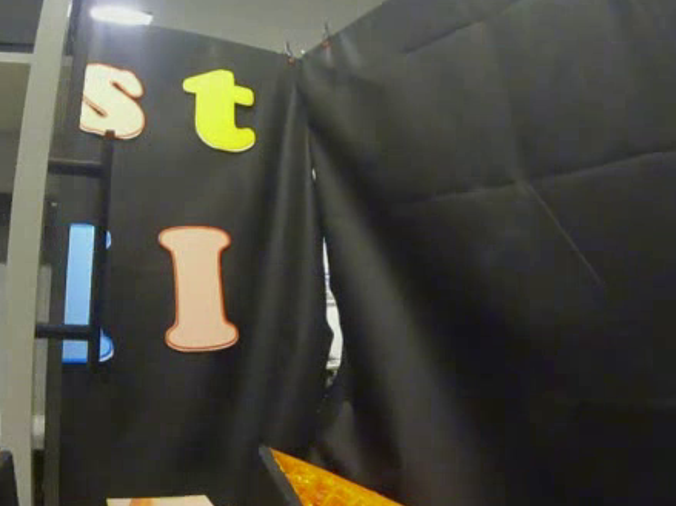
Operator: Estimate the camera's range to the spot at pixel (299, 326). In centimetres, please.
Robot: 107.0
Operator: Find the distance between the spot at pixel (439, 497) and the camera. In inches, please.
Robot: 30.4
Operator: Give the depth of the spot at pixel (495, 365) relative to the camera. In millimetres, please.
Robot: 768
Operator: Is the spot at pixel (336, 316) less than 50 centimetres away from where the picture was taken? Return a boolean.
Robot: false
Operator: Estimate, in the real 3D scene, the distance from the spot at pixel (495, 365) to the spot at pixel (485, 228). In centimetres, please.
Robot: 24.7
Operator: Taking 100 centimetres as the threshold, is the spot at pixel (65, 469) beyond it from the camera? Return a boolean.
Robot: false
